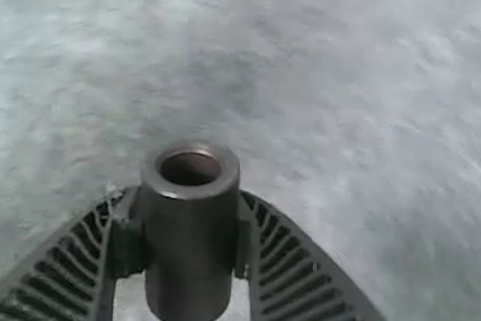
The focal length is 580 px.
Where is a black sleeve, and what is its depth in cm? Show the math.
Position in the image: (190, 243)
Edges: (141, 234), (238, 237)
Size in the image = sqrt((238 - 141)^2 + (237 - 234)^2) = 97 px
Actual size: about 2.0 cm
Depth = focal length * actual size / size in the image = 580 * 2.0 / 97 = 12.0 cm
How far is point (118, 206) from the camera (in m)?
0.12
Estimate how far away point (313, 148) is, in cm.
24.2
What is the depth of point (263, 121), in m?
0.25
